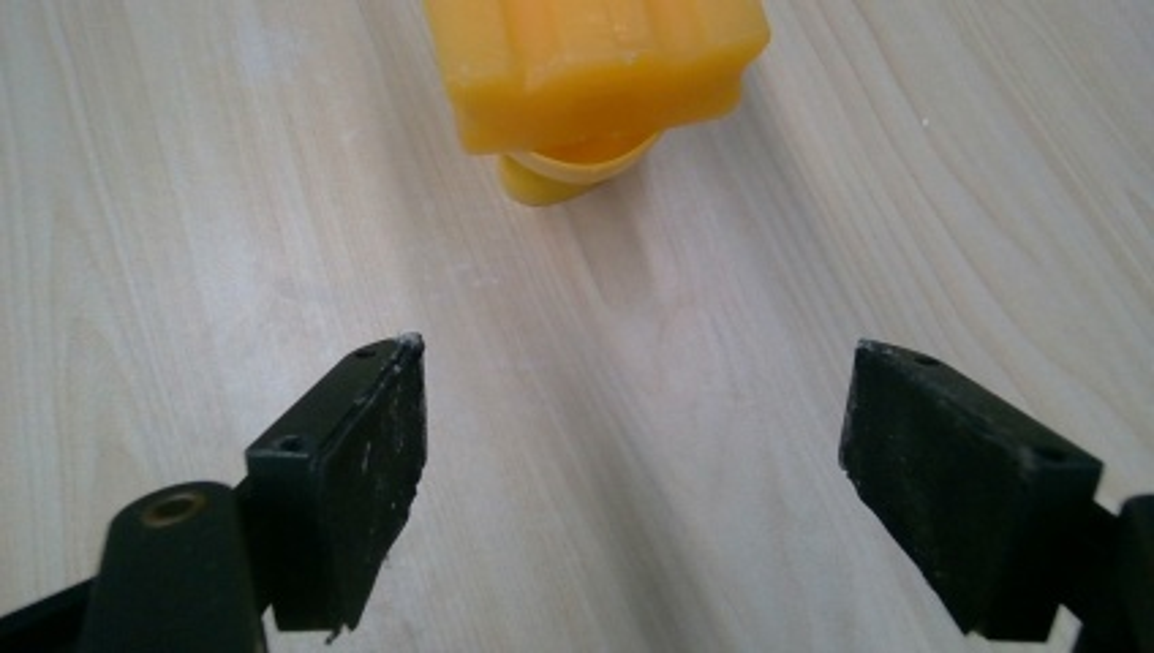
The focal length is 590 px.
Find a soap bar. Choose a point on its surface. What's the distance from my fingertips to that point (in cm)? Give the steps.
Where the fingertips would meet: at (622, 360), depth ≈ 11.2 cm
Soap bar: at (570, 74), depth ≈ 12.2 cm
Ahead = object depth - fingertip depth = 12.2 - 11.2 = 1.0 cm
Right of the fingertips ≈ -1.0 cm
Down from the fingertips ≈ -5.8 cm
Distance = √(ahead² + right² + down²) = √(1.0² + (-1.0)² + (-5.8)²) = 6.0 cm
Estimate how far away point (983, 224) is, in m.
0.21
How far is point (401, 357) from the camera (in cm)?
8.8
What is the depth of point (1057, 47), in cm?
23.0
